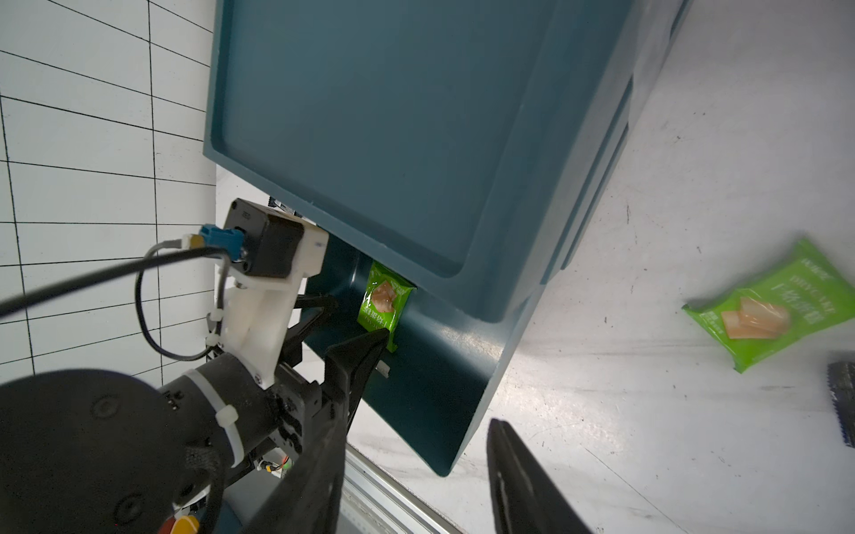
lateral move to align with the green packet located at (372, 314):
0.05 metres to the left
the green packet located at (372, 314) forward separation from the jaw tips along the tool axis:
0.21 metres
